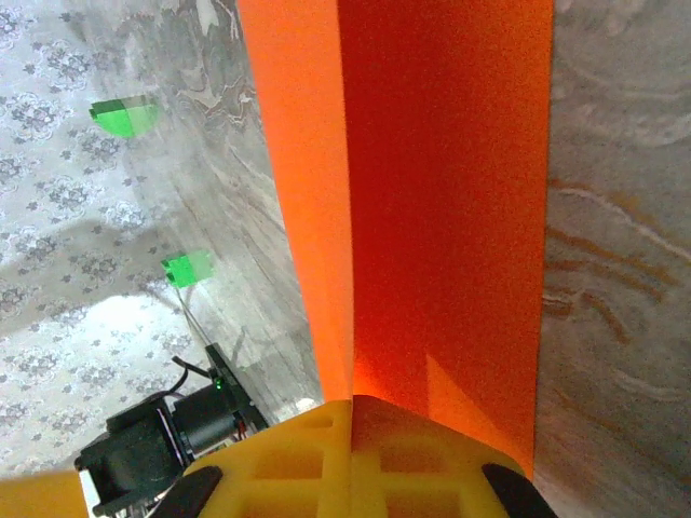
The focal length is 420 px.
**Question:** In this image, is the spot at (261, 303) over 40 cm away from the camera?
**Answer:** no

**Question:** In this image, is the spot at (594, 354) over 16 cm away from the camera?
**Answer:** no

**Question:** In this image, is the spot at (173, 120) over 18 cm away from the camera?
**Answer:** yes

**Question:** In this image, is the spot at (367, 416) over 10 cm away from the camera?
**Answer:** no

